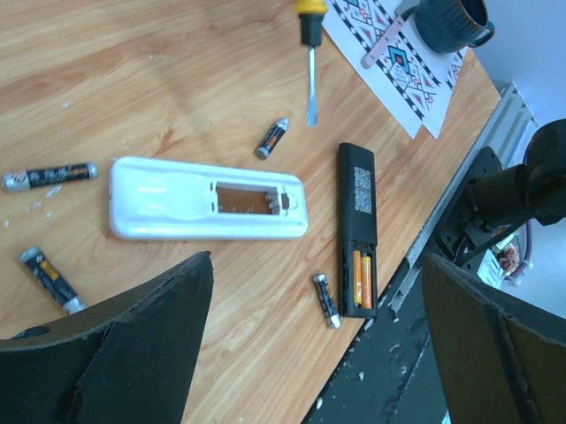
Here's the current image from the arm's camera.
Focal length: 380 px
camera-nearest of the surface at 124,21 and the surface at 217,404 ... The surface at 217,404
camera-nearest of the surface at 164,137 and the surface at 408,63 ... The surface at 164,137
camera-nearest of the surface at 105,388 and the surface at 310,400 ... The surface at 105,388
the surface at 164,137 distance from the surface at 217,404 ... 17.4 cm
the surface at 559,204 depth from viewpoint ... 33.3 cm
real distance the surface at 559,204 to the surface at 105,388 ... 39.1 cm
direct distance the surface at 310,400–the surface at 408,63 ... 38.7 cm
